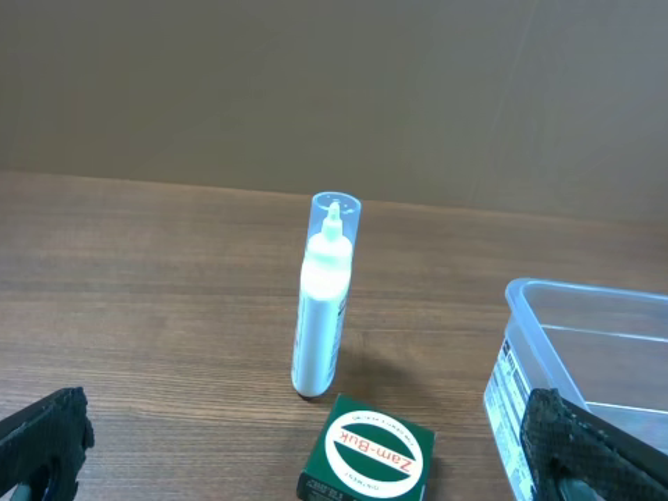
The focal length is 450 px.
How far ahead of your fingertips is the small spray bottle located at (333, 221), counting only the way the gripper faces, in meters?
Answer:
0.180 meters more.
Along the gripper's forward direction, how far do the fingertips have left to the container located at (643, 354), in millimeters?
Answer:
Estimated 178 millimeters.
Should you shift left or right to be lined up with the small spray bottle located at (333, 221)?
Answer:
It's right for the small spray bottle located at (333, 221).
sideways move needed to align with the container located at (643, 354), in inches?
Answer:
Roughly 9.2 inches right.
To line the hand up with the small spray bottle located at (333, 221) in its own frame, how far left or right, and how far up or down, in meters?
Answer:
To center the small spray bottle located at (333, 221) on the tool axis, the gripper moves 0.015 meters right and 0.031 meters down.
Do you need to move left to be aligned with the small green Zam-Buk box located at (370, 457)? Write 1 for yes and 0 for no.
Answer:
0
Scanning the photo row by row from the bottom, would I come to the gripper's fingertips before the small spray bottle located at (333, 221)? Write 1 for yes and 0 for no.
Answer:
1.
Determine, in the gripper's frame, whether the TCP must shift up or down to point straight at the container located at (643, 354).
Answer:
To aim directly at the container located at (643, 354), the end effector must shift, in its own frame, down.
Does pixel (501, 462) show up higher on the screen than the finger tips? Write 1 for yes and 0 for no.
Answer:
0.
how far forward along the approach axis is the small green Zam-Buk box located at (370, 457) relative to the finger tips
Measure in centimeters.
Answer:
Something like 10.7 centimeters.
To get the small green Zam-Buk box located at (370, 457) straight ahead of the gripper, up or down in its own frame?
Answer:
In the end effector's frame, pointing straight at the small green Zam-Buk box located at (370, 457) requires the gripper to move down.
